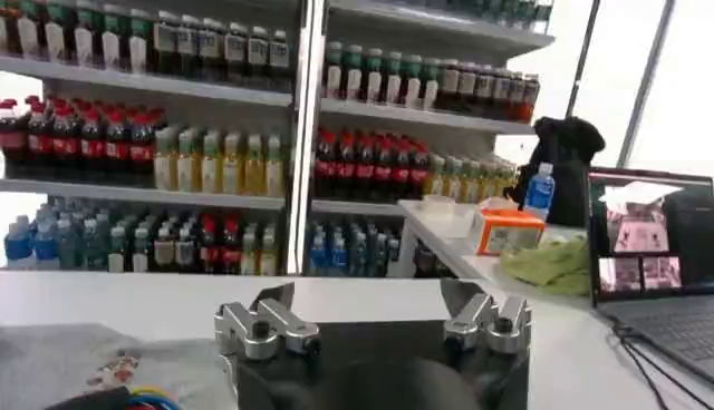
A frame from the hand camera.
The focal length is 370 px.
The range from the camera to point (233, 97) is 120.2 cm.
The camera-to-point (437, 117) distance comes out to 136.5 cm.
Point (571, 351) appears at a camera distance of 49.7 cm.
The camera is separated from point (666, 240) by 68.9 cm.
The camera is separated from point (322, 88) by 128.4 cm.
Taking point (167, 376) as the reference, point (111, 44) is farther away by 75.6 cm.
